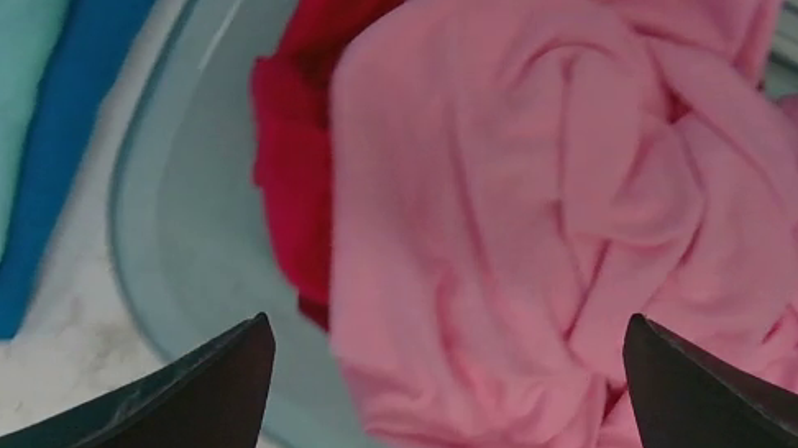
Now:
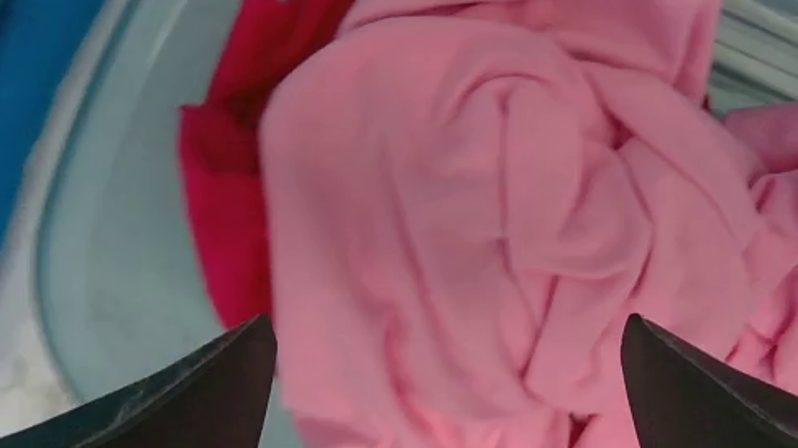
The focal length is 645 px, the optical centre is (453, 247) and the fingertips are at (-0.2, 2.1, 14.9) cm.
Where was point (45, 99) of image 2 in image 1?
[122, 47]
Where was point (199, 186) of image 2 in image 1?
[269, 137]
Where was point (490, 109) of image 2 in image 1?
[553, 76]
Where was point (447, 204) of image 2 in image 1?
[506, 165]
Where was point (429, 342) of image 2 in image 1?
[479, 298]
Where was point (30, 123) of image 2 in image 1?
[106, 70]
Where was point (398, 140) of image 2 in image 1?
[463, 101]
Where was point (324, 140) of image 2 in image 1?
[391, 98]
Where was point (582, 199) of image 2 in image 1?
[637, 169]
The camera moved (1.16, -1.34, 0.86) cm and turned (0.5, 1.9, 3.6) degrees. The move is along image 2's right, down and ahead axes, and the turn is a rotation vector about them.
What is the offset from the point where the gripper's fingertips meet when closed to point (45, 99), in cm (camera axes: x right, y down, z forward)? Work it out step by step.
Match in image 1: (122, 47)
Lens distortion: small
With the camera's turn undone = (122, 47) rotated by (-0.5, -1.9, -3.6) degrees = (83, 72)
Disparity in x = 83 − 45 = 38 px
Pixels from centre = 83 − 453 = -370 px
Depth = (focal length × move right − pixels from centre × move ahead) / disparity = (645 × 1.16 − (-370) × 0.86) / 38 = (748.2 − (-318.2)) / 38 = 1066.4 / 38 = 28.1 cm
Right of the camera ≈ -18.0 cm
Down from the camera ≈ -6.6 cm
Offset = (right, down, depth) − fingertips = (-18.0, -6.6, 28.1) − (-0.2, 2.1, 14.9) = (-17.8, -8.7, 13.2) cm
Between the fingers? no
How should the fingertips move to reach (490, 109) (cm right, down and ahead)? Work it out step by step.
Match in image 1: (553, 76)
Lens distortion: small
With the camera's turn undone = (553, 76) rotated by (-0.5, -1.9, -3.6) degrees = (520, 77)
Disparity in y = 77 − 109 = -32 px
Pixels from centre = 77 − 247 = -170 px
Depth = (focal length × move down − pixels from centre × move ahead) / disparity = (645 × (-1.34) − (-170) × 0.86) / (-32) = (-864.3 − (-146.2)) / (-32) = -718.1 / (-32) = 22.4 cm
Right of the camera = (x − centre x) × depth / focal length = (490 − 453) × 22.4 / 645 = 1.3 cm
Down from the camera = (y − centre y) × depth / focal length = (109 − 247) × 22.4 / 645 = -4.8 cm
Offset = (right, down, depth) − fingertips = (1.3, -4.8, 22.4) − (-0.2, 2.1, 14.9) = (1.5, -6.9, 7.5) cm
Between the fingers? no
